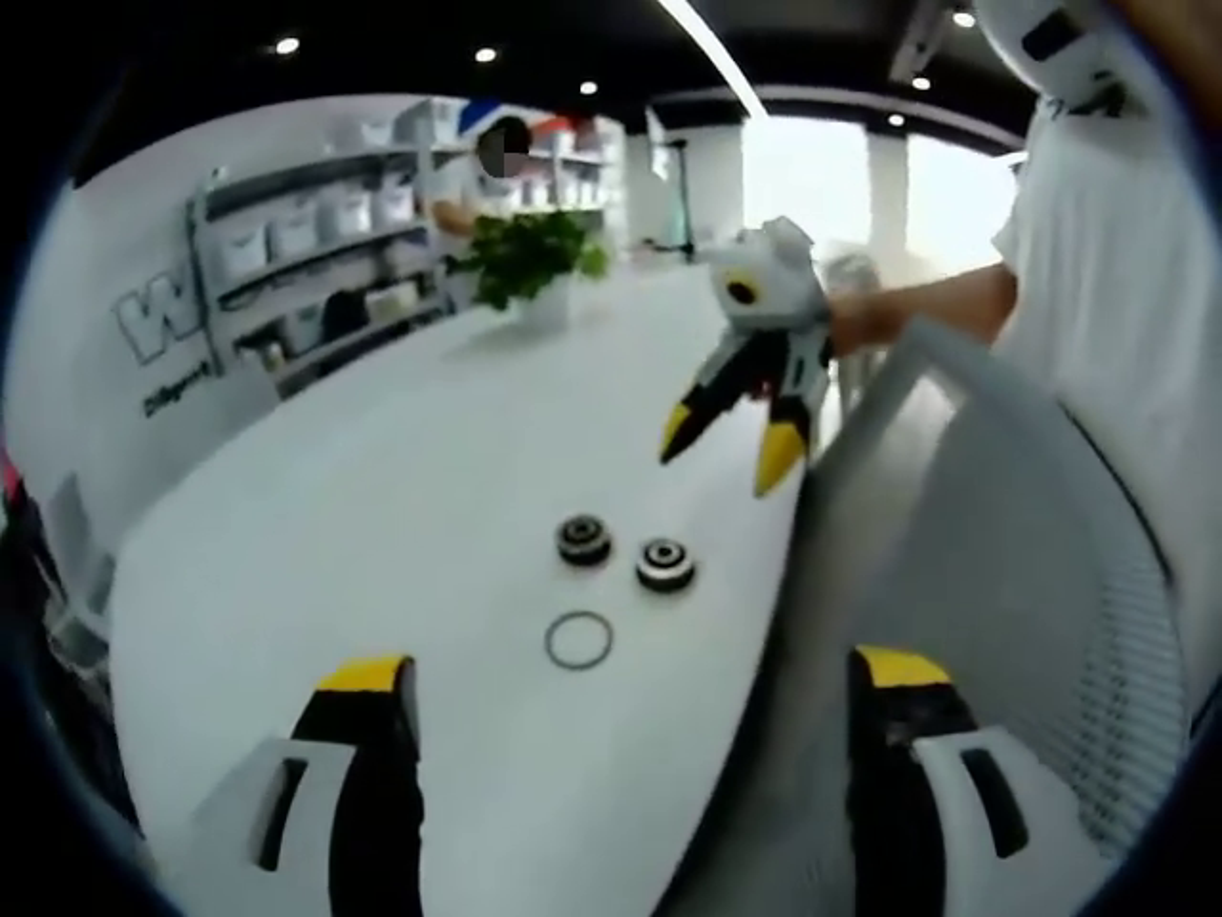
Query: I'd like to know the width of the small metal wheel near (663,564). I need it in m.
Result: Maybe 0.040 m.
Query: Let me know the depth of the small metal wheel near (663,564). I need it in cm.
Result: The small metal wheel near (663,564) sits about 27.3 cm away.
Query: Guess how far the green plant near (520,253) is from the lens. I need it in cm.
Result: The camera is 76.1 cm from the green plant near (520,253).
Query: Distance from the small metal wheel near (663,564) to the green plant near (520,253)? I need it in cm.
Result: Approximately 76.1 cm.
